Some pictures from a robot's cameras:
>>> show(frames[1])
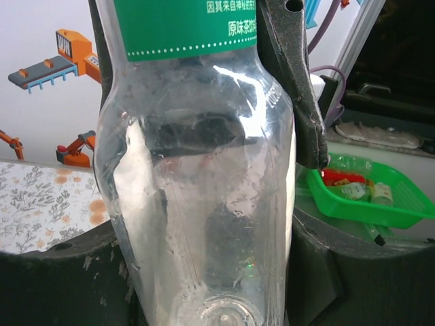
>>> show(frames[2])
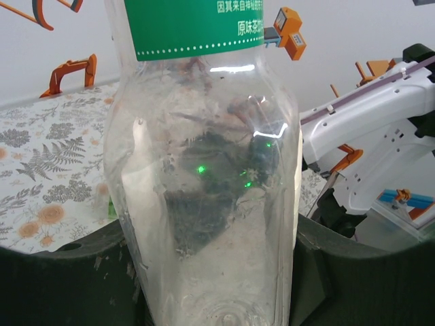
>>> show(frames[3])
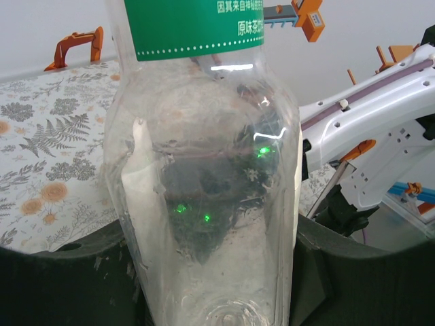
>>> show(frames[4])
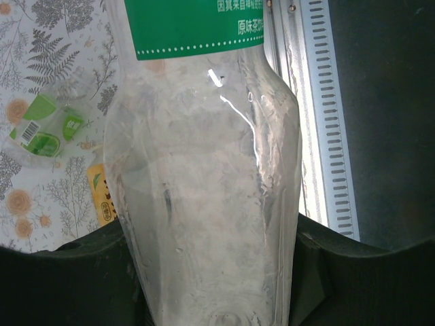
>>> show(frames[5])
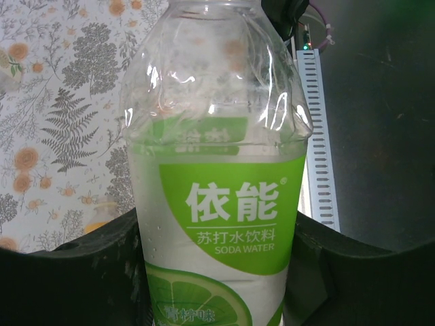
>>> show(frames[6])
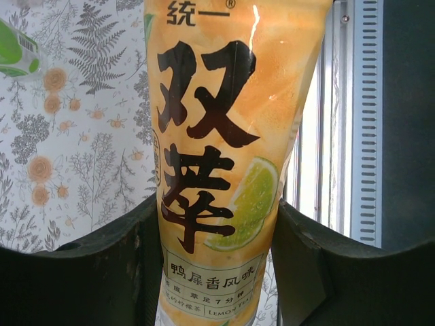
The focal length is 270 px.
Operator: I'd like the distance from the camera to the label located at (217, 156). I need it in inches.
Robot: 3.4
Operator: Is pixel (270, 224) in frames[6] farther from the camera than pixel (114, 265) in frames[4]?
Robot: yes
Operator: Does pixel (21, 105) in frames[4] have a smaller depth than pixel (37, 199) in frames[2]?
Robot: yes
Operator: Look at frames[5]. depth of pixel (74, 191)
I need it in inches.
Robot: 16.7
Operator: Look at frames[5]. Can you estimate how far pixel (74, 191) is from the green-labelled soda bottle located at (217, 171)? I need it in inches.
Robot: 16.6
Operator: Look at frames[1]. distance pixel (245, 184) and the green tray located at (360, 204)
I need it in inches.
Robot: 30.3
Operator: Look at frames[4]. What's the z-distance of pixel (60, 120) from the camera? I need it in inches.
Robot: 14.6
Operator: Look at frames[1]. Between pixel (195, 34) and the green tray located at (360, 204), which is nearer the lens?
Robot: pixel (195, 34)
